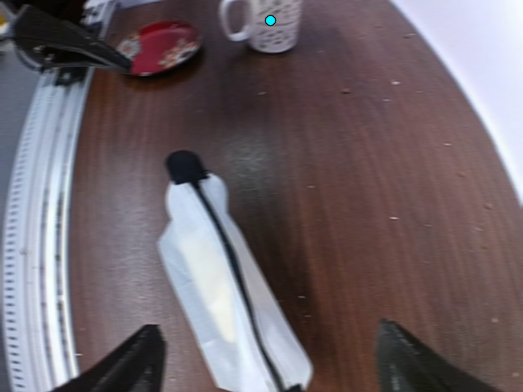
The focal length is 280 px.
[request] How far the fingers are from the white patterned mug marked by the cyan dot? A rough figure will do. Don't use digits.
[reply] forty-one centimetres
